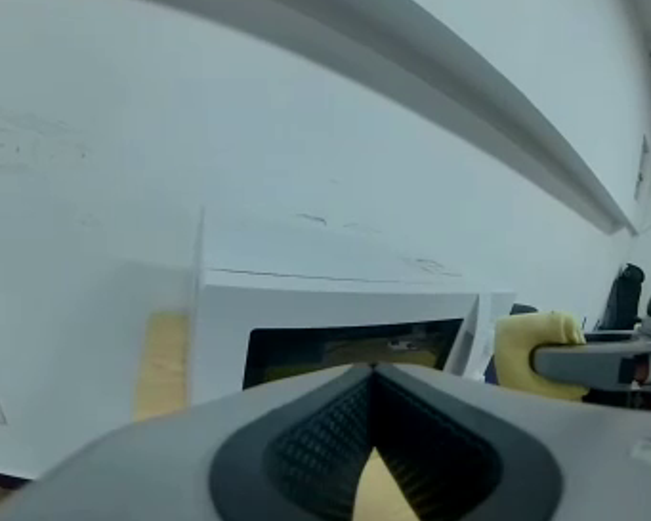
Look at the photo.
Of the microwave at (340, 313) and point (356, 256), which has the smaller depth? Tell me briefly. -> The microwave at (340, 313) is nearer.
At what distance from the camera does point (268, 321) appear? Tell me briefly. -> It's about 23.3cm away.
Work out how far point (459, 0) is from the camera's viewpoint. Tell me briefly. -> Around 44.8cm.
Distance between point (289, 69) and the microwave at (340, 313) please
Tell me briefly. -> About 54.5cm.
Ranking point (168, 130) and point (237, 252) by distance from the camera, which comes out farther? Tell me briefly. -> Point (168, 130).
Of the two, point (524, 260) and point (289, 69), which is closest to the camera? Tell me briefly. -> Point (289, 69) is nearer.
